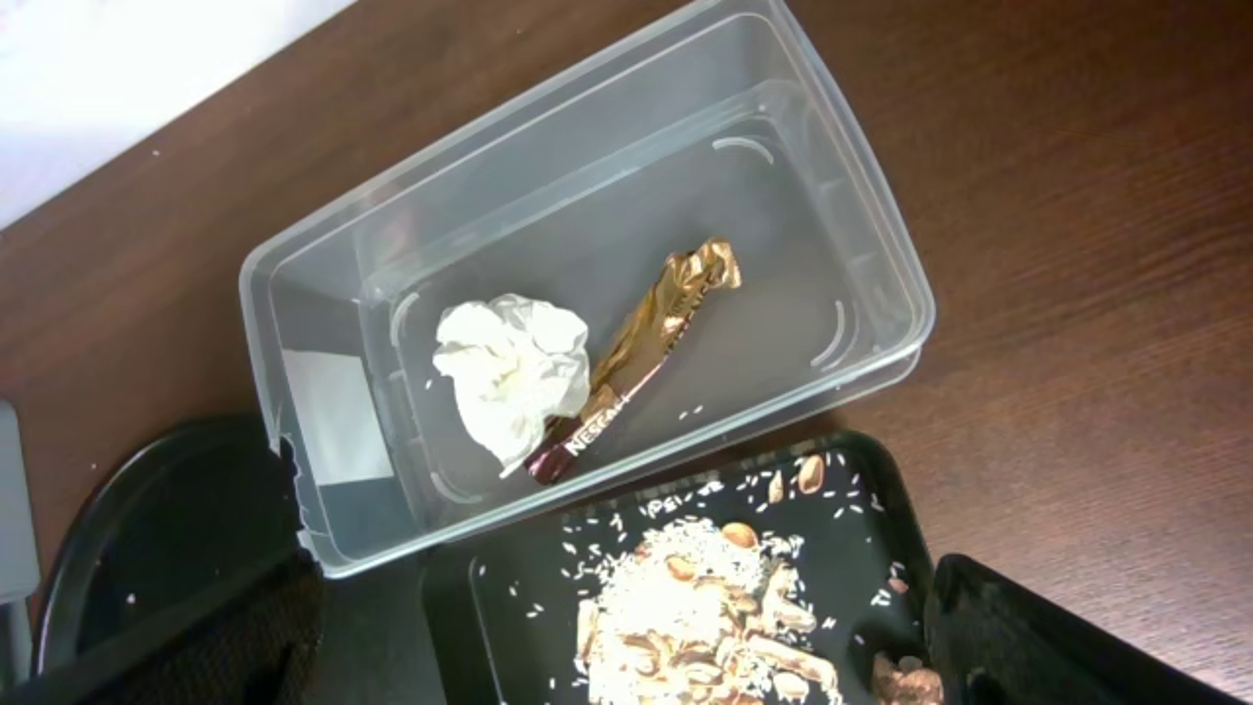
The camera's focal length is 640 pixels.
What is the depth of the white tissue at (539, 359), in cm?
36.4
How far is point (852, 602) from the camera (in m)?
0.33
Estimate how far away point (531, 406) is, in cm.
34.7
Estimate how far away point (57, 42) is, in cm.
43.8
